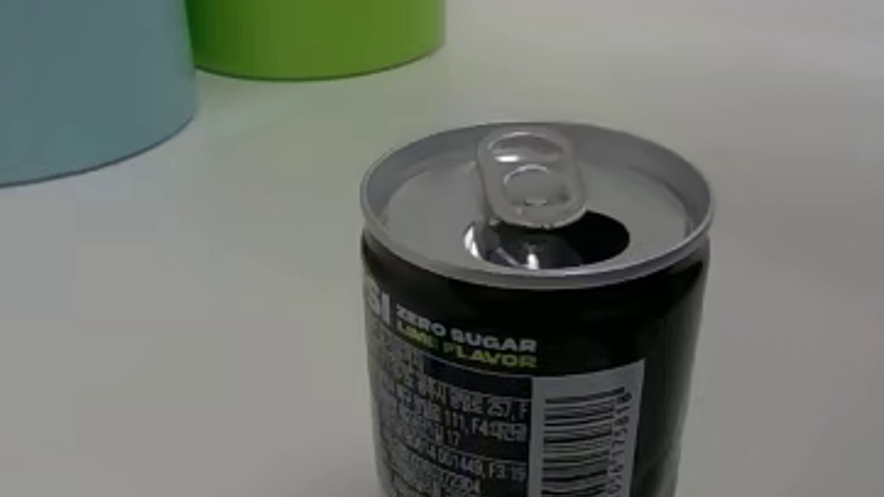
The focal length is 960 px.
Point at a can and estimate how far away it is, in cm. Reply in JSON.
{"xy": [532, 336], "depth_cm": 12.6}
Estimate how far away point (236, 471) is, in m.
0.245
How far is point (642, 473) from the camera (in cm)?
14.7
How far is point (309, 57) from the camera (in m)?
0.477
